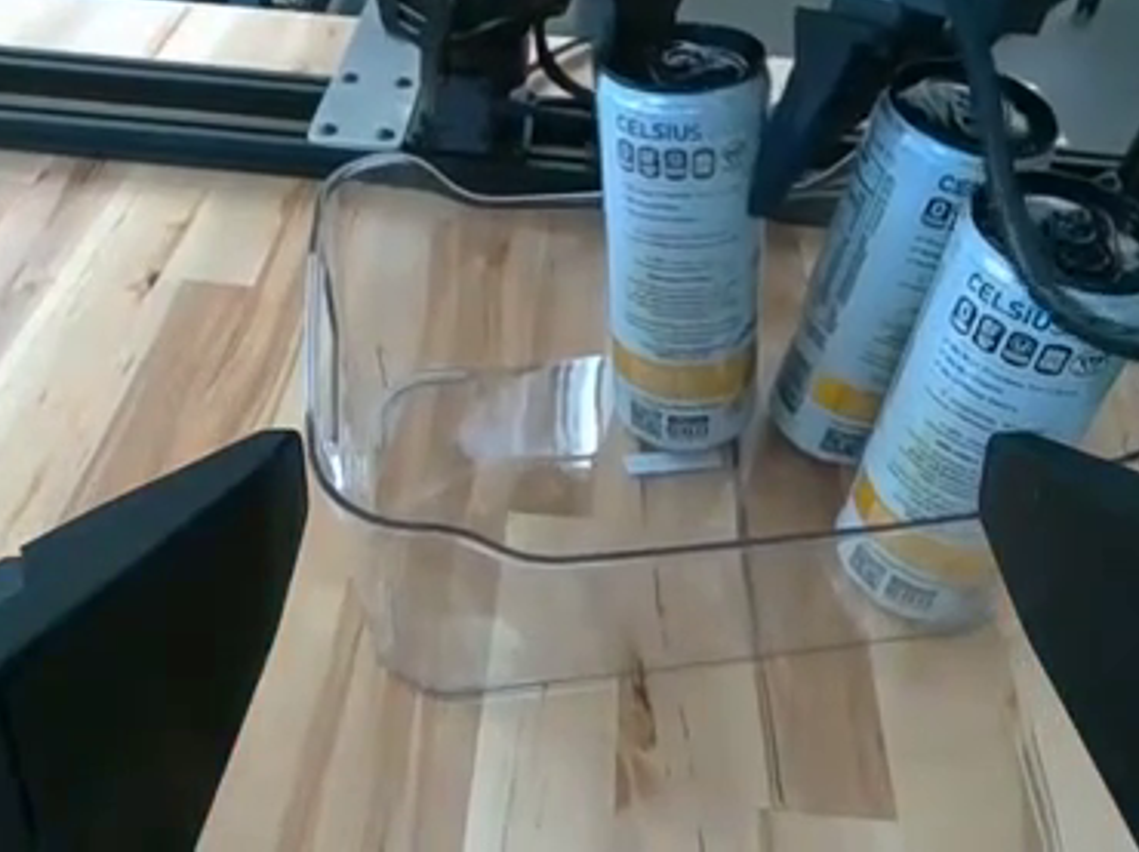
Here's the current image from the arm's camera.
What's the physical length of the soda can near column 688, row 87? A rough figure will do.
0.16 m.
